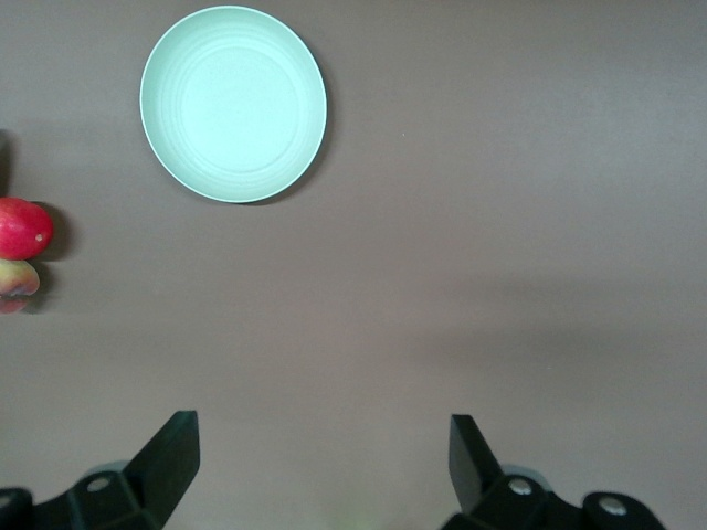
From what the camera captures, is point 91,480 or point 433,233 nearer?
point 91,480

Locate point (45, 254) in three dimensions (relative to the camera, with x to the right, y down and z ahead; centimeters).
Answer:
(-42.6, -1.7, 58.1)

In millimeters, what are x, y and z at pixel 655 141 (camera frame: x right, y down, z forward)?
(375, -156, 530)

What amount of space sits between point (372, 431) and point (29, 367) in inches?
19.94

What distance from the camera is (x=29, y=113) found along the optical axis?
1.787 feet

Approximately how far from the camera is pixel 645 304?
56.6 centimetres

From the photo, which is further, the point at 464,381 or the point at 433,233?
the point at 464,381

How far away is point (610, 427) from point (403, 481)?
30.5 cm

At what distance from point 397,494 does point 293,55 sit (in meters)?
0.622

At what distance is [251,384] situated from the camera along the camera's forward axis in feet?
1.996

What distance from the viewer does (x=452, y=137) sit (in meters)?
0.537

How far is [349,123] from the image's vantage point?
21.13 inches

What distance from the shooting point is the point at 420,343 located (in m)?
0.588

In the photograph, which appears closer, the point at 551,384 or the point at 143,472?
the point at 143,472

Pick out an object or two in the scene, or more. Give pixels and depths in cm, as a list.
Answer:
- apple (23, 228): 51.9 cm
- peach (17, 282): 54.7 cm
- green plate (233, 104): 53.4 cm

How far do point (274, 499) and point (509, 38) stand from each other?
71.4 cm

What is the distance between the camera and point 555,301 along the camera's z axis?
57.1 cm

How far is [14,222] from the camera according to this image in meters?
0.514
